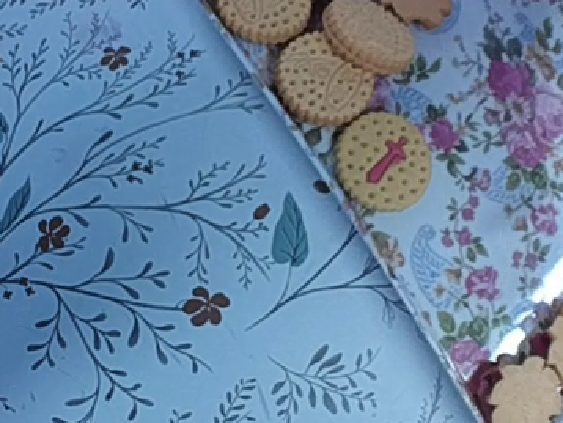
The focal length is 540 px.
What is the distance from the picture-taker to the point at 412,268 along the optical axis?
0.814ft

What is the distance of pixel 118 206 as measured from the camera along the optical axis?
23.1 centimetres

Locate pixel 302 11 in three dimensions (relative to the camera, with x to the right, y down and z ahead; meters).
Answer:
(0.012, -0.097, 0.250)

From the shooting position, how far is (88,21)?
9.64 inches

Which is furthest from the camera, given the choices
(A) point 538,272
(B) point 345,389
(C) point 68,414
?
(A) point 538,272

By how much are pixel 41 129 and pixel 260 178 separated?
10.5 cm

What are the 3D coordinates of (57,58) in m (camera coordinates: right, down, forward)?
(-0.108, -0.075, 0.238)

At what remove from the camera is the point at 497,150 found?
0.268 m

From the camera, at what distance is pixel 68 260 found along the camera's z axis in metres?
0.222

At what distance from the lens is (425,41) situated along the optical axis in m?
0.273

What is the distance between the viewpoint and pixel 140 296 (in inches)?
8.87

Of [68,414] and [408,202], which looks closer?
[68,414]

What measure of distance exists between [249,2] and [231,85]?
0.042 meters

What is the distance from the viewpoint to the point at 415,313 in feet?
0.771

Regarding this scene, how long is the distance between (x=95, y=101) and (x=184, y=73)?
45mm

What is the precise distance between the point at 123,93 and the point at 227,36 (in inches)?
2.20

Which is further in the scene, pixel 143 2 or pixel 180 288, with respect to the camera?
pixel 143 2

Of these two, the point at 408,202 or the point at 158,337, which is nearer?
the point at 158,337

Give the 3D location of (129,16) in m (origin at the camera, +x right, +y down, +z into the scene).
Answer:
(-0.074, -0.098, 0.249)

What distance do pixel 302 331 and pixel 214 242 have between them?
0.183ft

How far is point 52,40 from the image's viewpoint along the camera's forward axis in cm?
23.9

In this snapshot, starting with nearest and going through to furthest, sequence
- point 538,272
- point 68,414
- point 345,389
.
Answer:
point 68,414 < point 345,389 < point 538,272
